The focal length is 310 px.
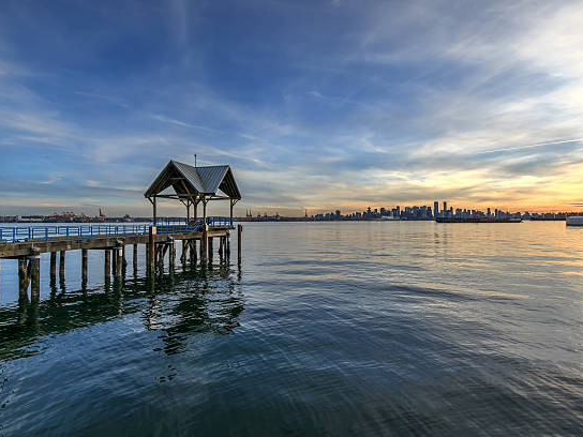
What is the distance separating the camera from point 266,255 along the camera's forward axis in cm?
4810

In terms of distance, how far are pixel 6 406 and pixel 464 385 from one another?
1372 centimetres

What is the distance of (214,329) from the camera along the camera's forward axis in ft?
50.1

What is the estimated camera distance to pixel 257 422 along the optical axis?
8.21 metres

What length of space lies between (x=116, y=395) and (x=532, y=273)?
117 feet

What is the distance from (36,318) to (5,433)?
37.7 ft

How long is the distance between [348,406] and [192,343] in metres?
7.56

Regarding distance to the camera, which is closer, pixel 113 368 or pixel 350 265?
pixel 113 368

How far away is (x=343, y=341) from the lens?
13704 millimetres

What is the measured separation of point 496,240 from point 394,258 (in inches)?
1921

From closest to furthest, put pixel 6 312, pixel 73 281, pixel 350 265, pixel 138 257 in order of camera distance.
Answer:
pixel 6 312
pixel 73 281
pixel 350 265
pixel 138 257

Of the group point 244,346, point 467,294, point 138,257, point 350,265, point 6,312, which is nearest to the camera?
point 244,346

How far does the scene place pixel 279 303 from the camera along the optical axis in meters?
20.2

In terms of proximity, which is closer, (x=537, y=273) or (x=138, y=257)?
(x=537, y=273)

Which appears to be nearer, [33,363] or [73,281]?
[33,363]

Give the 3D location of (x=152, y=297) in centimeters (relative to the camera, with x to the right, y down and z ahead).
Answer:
(-979, 558, 2188)

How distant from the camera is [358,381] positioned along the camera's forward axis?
1024cm

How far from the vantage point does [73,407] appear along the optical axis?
883 cm

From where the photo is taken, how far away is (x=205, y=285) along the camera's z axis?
1030 inches

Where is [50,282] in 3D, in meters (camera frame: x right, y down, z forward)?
(-19.44, 5.18, 25.04)

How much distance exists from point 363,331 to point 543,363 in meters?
6.76

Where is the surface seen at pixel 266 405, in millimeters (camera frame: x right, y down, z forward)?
(-728, 5412, 8967)

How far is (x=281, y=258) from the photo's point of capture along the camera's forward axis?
1738 inches
